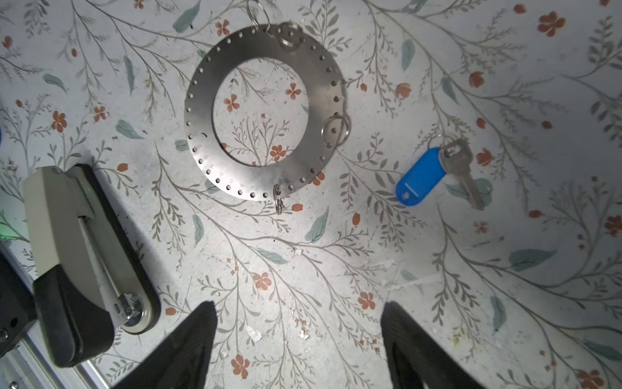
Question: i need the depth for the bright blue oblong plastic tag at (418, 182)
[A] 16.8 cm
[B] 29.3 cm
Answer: [A] 16.8 cm

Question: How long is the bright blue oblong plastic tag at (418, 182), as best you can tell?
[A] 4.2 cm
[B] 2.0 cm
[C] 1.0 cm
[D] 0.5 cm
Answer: [A] 4.2 cm

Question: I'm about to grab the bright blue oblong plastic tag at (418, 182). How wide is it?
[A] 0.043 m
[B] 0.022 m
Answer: [B] 0.022 m

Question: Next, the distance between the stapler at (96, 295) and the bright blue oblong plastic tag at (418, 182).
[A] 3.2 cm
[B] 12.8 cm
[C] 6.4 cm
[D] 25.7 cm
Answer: [D] 25.7 cm

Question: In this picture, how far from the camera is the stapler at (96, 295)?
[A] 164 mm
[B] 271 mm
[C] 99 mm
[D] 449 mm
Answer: [A] 164 mm

